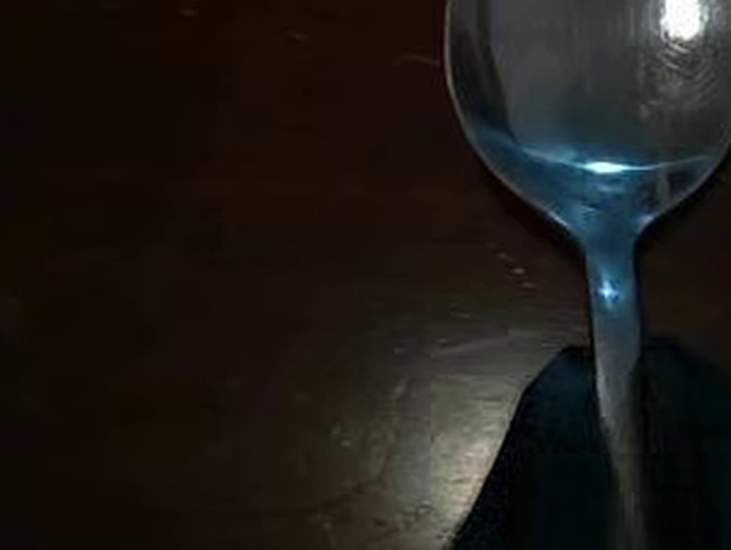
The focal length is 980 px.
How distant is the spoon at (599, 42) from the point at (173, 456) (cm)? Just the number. 6.9
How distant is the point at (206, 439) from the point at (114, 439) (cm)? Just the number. 1.1
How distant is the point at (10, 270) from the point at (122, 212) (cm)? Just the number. 1.5
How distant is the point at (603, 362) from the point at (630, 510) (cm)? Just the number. 1.7
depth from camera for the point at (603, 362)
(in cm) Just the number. 9.8
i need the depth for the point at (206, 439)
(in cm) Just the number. 11.8
